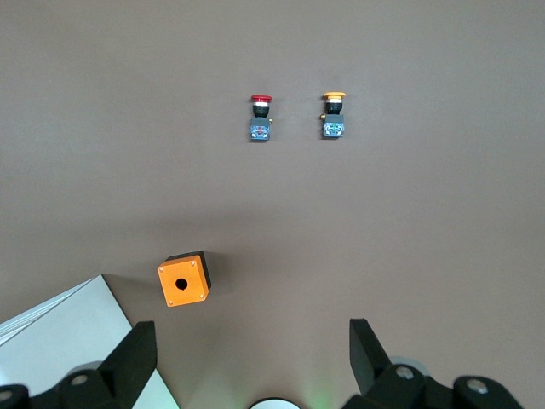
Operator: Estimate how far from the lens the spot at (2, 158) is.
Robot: 24.3 inches
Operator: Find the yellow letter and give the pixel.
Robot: not in view
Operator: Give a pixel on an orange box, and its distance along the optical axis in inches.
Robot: (184, 279), 23.7 inches
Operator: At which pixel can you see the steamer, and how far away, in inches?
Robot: not visible
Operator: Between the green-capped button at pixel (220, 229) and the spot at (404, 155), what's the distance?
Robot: not in the image
